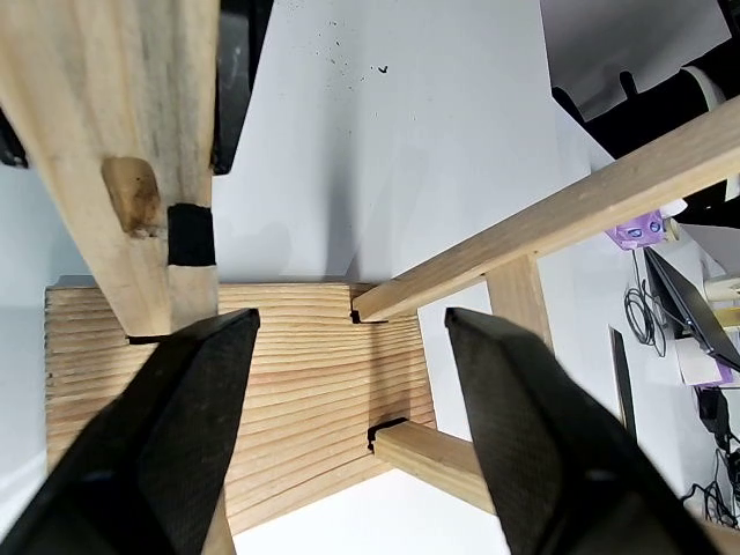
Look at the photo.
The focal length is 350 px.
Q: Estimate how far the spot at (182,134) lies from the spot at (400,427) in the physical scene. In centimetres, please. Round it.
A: Around 20 cm, point to point.
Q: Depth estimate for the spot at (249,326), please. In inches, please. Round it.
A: 4 in.
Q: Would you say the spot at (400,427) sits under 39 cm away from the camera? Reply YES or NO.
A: YES.
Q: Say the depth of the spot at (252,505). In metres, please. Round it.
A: It's 0.17 m away.
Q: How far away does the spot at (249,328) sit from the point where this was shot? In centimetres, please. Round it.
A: Close to 9 cm.
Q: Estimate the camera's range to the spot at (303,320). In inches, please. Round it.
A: The camera is 8 in from the spot at (303,320).
